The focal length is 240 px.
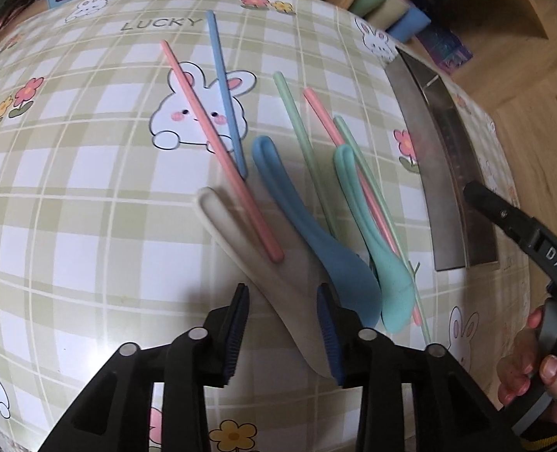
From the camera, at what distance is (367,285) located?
135mm

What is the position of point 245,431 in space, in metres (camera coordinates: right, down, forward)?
(-0.022, 0.132, 0.110)

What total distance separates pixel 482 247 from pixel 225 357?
0.918ft

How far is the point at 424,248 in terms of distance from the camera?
19.0 cm

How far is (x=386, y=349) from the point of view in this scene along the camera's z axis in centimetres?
6.4

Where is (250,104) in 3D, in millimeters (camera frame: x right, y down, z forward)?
(-22, -94, 168)

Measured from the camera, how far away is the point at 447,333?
0.180 meters

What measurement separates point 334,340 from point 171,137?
0.152m

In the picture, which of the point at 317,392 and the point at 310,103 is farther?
the point at 310,103

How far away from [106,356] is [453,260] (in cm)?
26.8

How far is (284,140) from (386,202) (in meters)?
0.099

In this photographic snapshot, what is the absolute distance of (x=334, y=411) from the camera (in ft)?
0.428

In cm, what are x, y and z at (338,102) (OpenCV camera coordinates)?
(5.7, -11.7, 19.9)

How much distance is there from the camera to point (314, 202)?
6.45 inches

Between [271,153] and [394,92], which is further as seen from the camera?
[394,92]

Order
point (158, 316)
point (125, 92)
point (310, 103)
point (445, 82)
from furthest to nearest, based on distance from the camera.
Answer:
point (445, 82) > point (310, 103) > point (125, 92) > point (158, 316)

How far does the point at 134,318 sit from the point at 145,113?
138mm

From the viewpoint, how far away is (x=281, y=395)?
124 mm

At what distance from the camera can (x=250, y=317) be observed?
13.2 centimetres

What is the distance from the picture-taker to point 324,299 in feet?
0.339

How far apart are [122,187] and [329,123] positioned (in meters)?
0.164

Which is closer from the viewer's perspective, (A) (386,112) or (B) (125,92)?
(B) (125,92)

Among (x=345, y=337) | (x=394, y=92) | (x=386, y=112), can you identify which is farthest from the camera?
(x=394, y=92)
